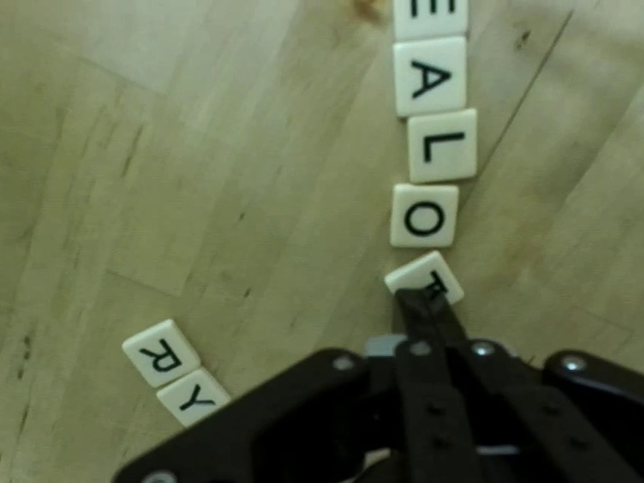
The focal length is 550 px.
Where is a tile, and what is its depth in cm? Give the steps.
Location: (441, 133)
Endpoints: (408, 149), (477, 143)
Span in pixels = sqrt((477 - 408)^2 + (149 - 143)^2) = 69 px
Real span ≈ 1.9 cm
Distance = focal length * real span / span in pixels = 550 * 1.9 / 69 = 15.1 cm
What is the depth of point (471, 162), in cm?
15.6
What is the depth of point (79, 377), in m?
0.184
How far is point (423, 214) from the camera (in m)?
0.161
